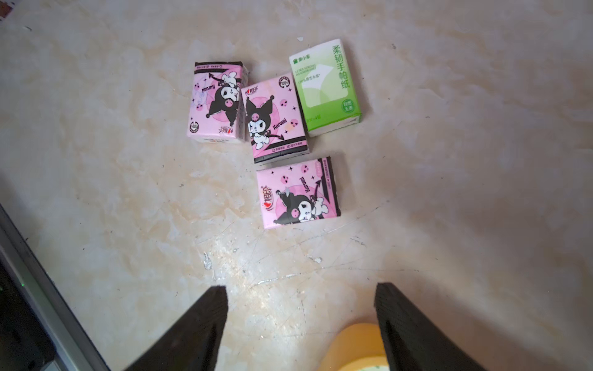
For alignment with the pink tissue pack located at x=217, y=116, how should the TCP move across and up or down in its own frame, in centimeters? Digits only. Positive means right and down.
-8, -5
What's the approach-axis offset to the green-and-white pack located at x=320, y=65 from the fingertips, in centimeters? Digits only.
17
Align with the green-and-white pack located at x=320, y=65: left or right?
right
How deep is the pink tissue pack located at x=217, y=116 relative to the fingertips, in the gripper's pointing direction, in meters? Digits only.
0.15
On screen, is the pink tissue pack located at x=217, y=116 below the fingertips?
no
